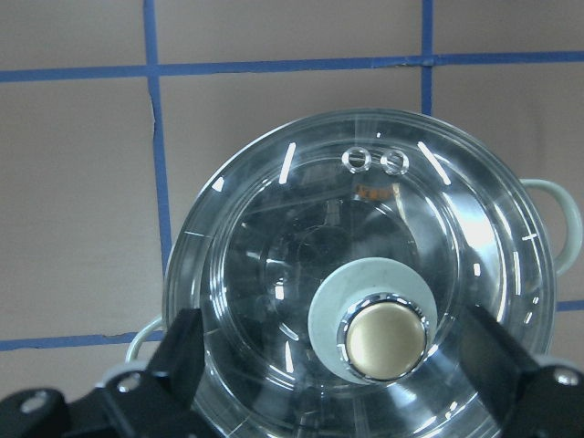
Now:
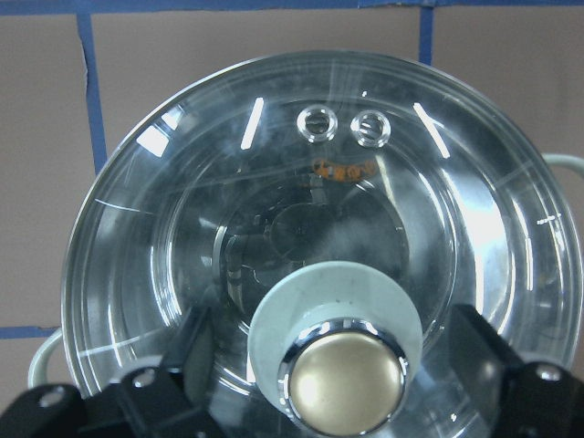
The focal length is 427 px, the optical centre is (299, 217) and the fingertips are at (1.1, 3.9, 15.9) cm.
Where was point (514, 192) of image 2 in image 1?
[502, 212]
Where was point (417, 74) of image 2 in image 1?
[425, 123]
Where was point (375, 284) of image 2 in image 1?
[401, 273]
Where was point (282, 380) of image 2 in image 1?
[339, 344]
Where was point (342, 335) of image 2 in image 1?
[380, 305]
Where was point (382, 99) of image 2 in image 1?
[399, 141]
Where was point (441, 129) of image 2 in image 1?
[443, 162]
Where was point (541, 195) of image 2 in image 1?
[524, 216]
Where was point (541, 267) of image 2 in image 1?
[527, 276]
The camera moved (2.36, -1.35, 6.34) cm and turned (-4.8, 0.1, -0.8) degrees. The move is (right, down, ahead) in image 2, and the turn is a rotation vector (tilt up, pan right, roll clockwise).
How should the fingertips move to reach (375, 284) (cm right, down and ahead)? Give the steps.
Same point in image 1: (401, 273)
Lens distortion: small
Without the rotation = (401, 273) rotated by (4.8, -0.1, 0.8) degrees = (399, 238)
Shift in y = 238 - 284 = -46 px
Pixels from centre = 238 - 217 = 21 px
Depth = (focal length · move down - pixels from centre · move ahead) / shift = (427 · (-1.35) - 21 · 6.34) / (-46) = (-576.45 - 133.14) / (-46) = -709.59 / (-46) = 15.4 cm
Right of the camera = (x - centre x) · depth / focal length = (375 - 299) · 15.4 / 427 = 2.7 cm
Down from the camera = (y - centre y) · depth / focal length = (284 - 217) · 15.4 / 427 = 2.4 cm
Offset = (right, down, depth) - fingertips = (2.7, 2.4, 15.4) - (1.1, 3.9, 15.9) = (1.6, -1.5, -0.5) cm
Would closing now pinch that exact spot? maybe
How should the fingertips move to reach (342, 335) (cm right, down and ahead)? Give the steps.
Same point in image 1: (380, 305)
Lens distortion: small
Without the rotation = (380, 305) rotated by (4.8, -0.1, 0.8) degrees = (377, 269)
Shift in y = 269 - 335 = -66 px
Pixels from centre = 269 - 217 = 52 px
Depth = (focal length · move down - pixels from centre · move ahead) / shift = (427 · (-1.35) - 52 · 6.34) / (-66) = (-576.45 - 329.68) / (-66) = -906.13 / (-66) = 13.7 cm
Right of the camera = (x - centre x) · depth / focal length = (342 - 299) · 13.7 / 427 = 1.4 cm
Down from the camera = (y - centre y) · depth / focal length = (335 - 217) · 13.7 / 427 = 3.8 cm
Offset = (right, down, depth) - fingertips = (1.4, 3.8, 13.7) - (1.1, 3.9, 15.9) = (0.3, -0.1, -2.2) cm
Would closing now pinch that exact spot? yes
